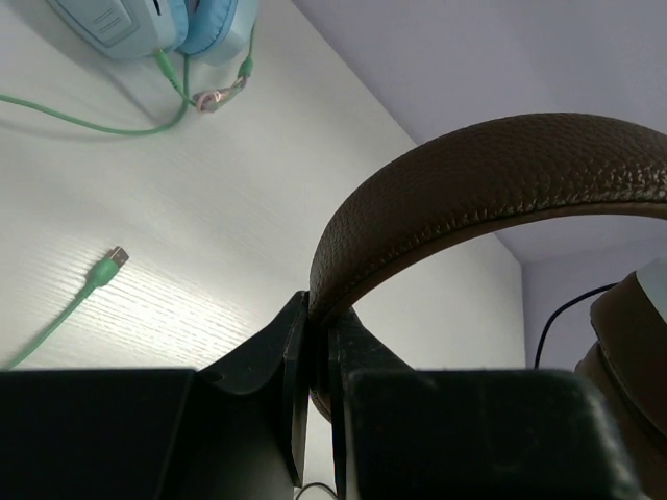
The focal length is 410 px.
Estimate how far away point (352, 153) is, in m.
0.549
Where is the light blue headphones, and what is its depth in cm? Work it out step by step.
Position in the image: (212, 30)
Edges: (77, 32), (250, 32)
Size in the image = 250 − 77 = 173 px
True size ≈ 13.0 cm
Distance from the camera = focal length × true size / size in the image = 410 × 13.0 / 173 = 30.8 cm
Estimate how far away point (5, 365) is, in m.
0.239
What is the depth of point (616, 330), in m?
0.159
